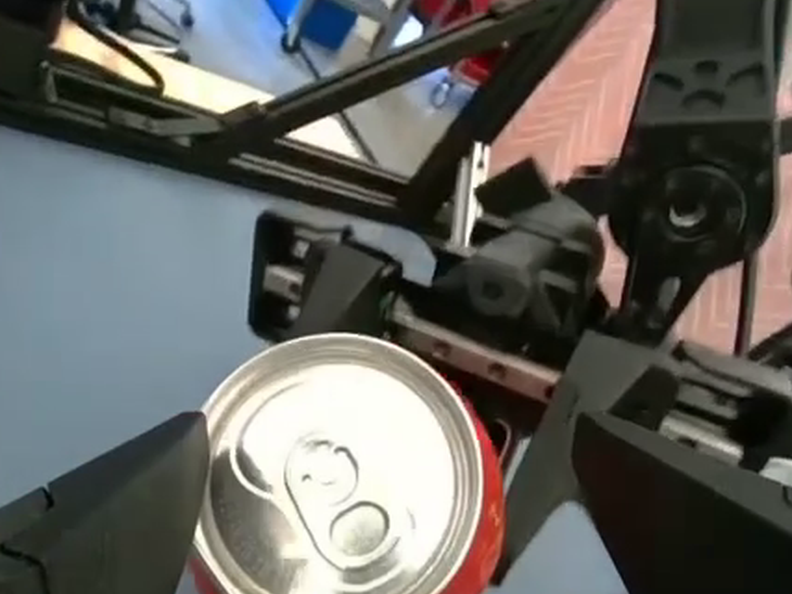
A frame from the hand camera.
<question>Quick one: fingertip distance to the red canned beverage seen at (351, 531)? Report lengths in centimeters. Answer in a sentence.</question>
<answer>The gap between the jaw tips and the red canned beverage seen at (351, 531) is about 1.8 centimeters.</answer>
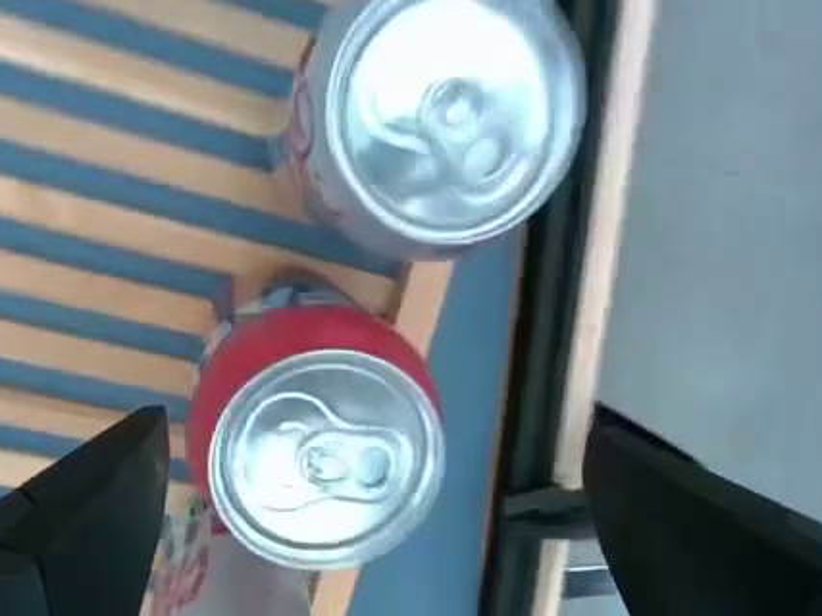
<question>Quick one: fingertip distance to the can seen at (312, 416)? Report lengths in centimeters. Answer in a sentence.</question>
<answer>The gap between the jaw tips and the can seen at (312, 416) is about 3.4 centimeters.</answer>
